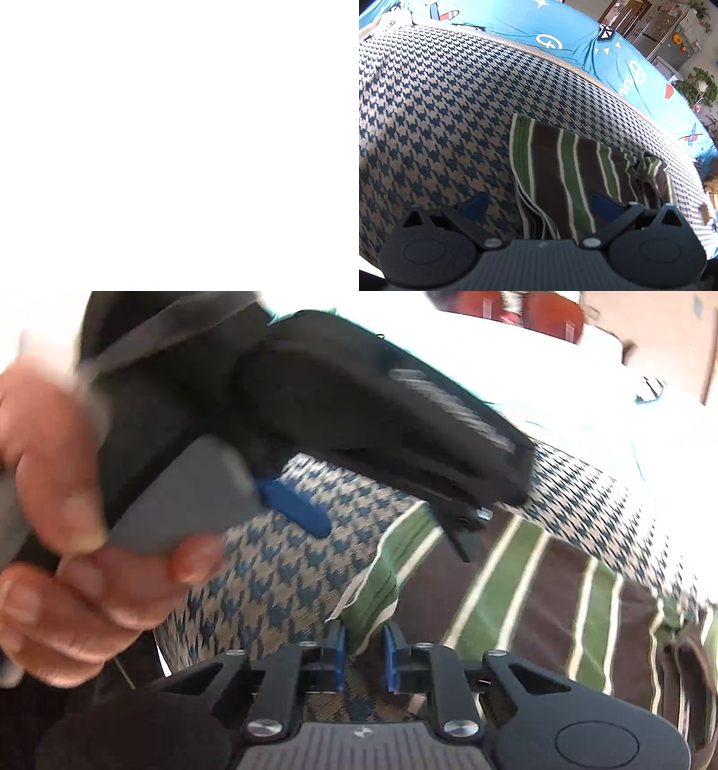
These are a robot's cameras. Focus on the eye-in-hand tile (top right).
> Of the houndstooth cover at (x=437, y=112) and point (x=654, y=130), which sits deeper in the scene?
I think point (x=654, y=130).
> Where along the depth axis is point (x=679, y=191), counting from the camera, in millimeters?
Point (x=679, y=191) sits about 373 mm away.
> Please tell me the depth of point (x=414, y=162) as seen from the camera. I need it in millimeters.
That's 143 mm.
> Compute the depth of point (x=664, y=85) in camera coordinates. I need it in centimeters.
That's 44.1 cm.
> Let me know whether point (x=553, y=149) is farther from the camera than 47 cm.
No
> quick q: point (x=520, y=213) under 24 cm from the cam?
Yes
